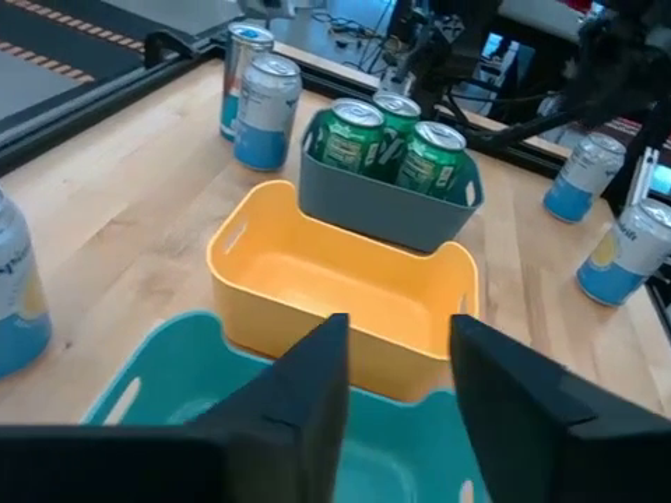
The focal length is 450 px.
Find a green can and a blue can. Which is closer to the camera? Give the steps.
Green can: at (432, 162), depth: about 46.0 cm
Blue can: at (593, 162), depth: about 62.8 cm
Compare the depths: 46.0 < 62.8
Closer to the camera: green can
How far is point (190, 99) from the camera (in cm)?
64.4
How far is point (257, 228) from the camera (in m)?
0.409
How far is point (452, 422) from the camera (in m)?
0.282
